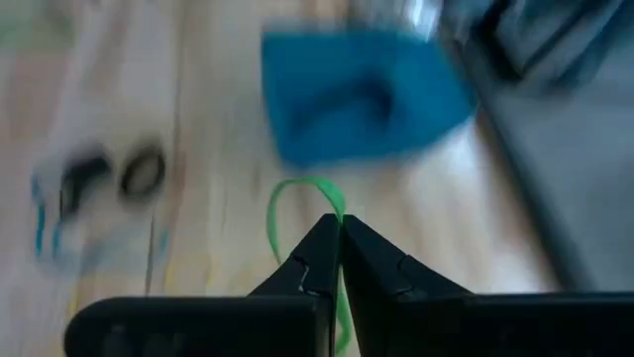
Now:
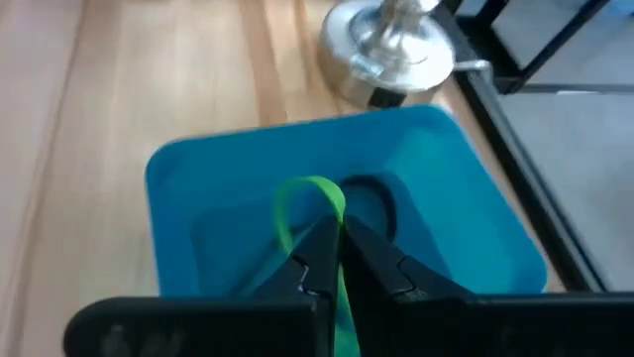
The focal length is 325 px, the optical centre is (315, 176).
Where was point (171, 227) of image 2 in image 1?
[266, 79]
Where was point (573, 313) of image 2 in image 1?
on the gripper
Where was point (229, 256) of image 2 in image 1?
[289, 113]
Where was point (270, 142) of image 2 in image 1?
[322, 42]
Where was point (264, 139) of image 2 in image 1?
[319, 39]
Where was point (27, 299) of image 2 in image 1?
[179, 117]
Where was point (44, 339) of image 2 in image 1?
[190, 136]
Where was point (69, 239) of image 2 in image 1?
[197, 92]
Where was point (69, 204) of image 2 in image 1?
[195, 75]
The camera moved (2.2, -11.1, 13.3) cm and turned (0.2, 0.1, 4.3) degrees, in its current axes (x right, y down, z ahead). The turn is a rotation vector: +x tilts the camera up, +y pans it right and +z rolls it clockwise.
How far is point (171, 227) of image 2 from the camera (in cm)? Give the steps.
Match in image 1: (266, 79)
Lens distortion: small
Corrected for the turn = (266, 79) rotated by (-0.2, -0.1, -4.3) degrees = (258, 84)
Shift in y = 84 - 227 = -143 px
Pixels from centre = 84 - 176 = -92 px
Depth = (focal length × move down - pixels from centre × move ahead) / shift = (325 × (-11.1) - (-92) × 13.3) / (-143) = (-3607.5 - (-1223.6)) / (-143) = -2383.9 / (-143) = 16.7 cm
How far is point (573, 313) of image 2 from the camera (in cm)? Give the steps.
Match in image 1: it moves with the camera, so can't triangulate
Depth ≈ 3.5 cm
